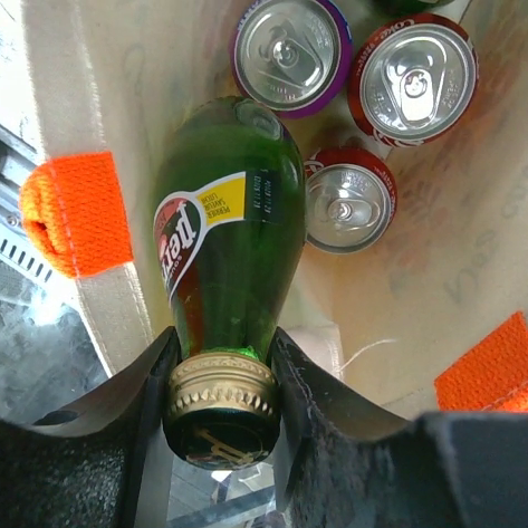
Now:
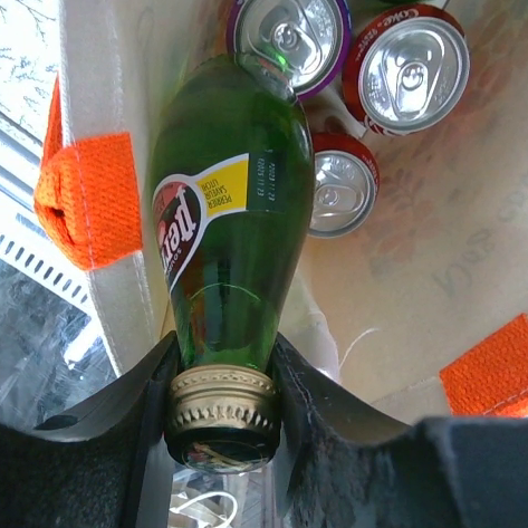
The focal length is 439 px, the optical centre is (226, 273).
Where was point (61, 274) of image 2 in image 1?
hidden
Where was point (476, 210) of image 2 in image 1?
[487, 211]
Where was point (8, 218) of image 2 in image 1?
hidden
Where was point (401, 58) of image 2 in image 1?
[401, 67]
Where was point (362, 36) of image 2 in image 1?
[362, 49]
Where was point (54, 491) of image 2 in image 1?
on the gripper
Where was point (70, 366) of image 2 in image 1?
hidden
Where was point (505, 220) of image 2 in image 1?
[514, 217]
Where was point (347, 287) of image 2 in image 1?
[364, 304]
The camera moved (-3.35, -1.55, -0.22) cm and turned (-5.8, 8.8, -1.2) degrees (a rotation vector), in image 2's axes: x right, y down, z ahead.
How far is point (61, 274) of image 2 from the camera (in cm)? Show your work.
Match in image 1: hidden, so can't triangulate
Depth ≈ 43.9 cm
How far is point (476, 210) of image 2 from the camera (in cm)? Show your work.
Match in image 1: (487, 211)
Lens distortion: small
With the camera's turn undone = (487, 211) rotated by (5.8, -8.8, 1.2) degrees = (408, 176)
Parallax in x = 408 - 476 = -68 px
Pixels from centre = 408 - 226 = 182 px
Depth = (focal length × move right - pixels from centre × move ahead) / parallax = (439 × (-3.35) - 182 × (-0.22)) / (-68) = (-1470.65 - (-40.04)) / (-68) = -1430.61 / (-68) = 21.0 cm
